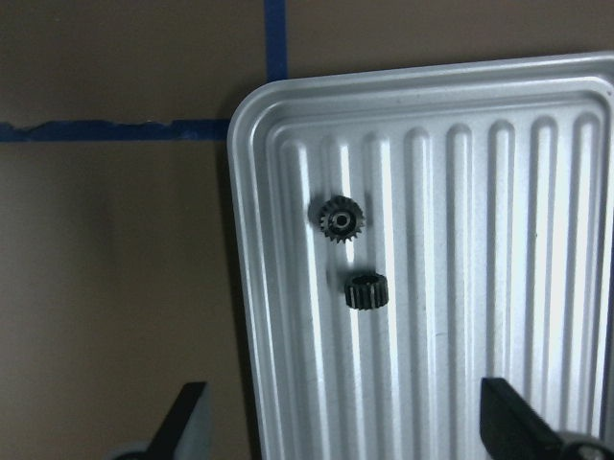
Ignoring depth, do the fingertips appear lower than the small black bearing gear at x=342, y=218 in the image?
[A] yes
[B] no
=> [A]
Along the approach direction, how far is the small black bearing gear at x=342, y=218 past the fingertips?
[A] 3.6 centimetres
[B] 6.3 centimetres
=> [B]
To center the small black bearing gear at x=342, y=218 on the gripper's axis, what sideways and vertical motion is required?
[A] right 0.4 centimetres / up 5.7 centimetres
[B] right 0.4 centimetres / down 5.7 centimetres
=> [A]
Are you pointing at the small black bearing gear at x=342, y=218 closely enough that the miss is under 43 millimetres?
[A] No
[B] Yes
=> [A]
